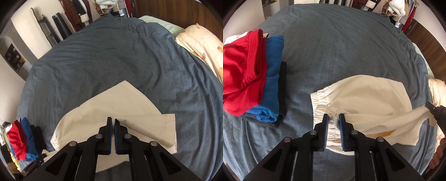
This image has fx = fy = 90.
[INFO] camera depth of the pants at <111, 102>: 0.26 m
[INFO] camera depth of the surface at <70, 115>: 0.26 m
[INFO] camera depth of the surface at <110, 78>: 0.32 m
[INFO] camera depth of the surface at <109, 101>: 0.26 m
[INFO] camera depth of the surface at <128, 83>: 0.29 m
[INFO] camera depth of the surface at <120, 138>: 0.08 m
[INFO] nearest pick (the surface at <140, 58>, the surface at <68, 33>): The surface at <140, 58>
